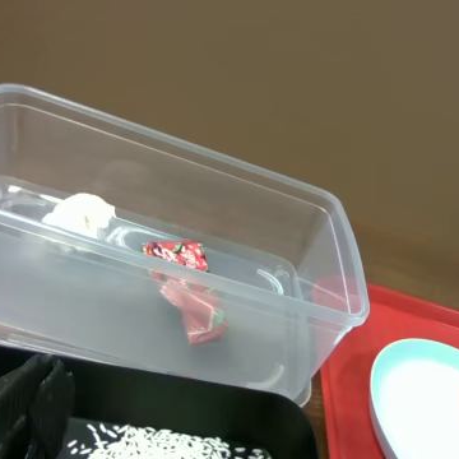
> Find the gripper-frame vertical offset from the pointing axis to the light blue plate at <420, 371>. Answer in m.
Move 0.208 meters down.
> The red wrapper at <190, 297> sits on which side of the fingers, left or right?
Left.
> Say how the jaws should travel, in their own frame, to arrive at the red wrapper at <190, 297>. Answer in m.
You'd move 0.045 meters left, 0.067 meters down and 0.126 meters forward.
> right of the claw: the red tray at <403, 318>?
Yes.
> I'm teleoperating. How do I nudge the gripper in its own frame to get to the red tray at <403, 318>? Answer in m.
In the end effector's frame, the offset from the fingertips to the red tray at <403, 318> is 0.145 meters right, 0.209 meters down and 0.289 meters forward.
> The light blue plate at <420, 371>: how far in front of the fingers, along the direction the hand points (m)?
Something like 0.210 meters.
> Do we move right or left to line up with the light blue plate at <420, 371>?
I'm going with right.
